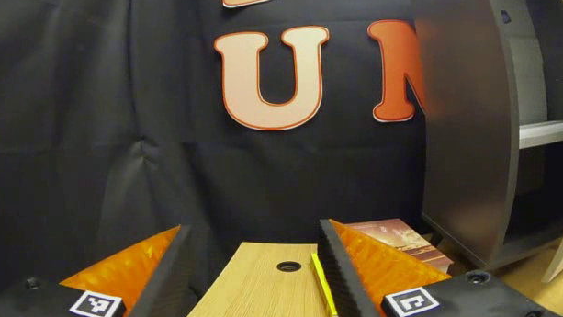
I'd like to know which is nearer the camera: the cabinet located at (466, 63) or the spot at pixel (140, 167). Format: JSON
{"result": "cabinet located at (466, 63)"}

I'd like to know which is nearer the camera: the spot at pixel (56, 83) or the spot at pixel (377, 195). Format: JSON
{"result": "spot at pixel (56, 83)"}

I'd like to know which is nearer the camera: the spot at pixel (92, 107) or the spot at pixel (208, 178). Format: JSON
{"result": "spot at pixel (92, 107)"}

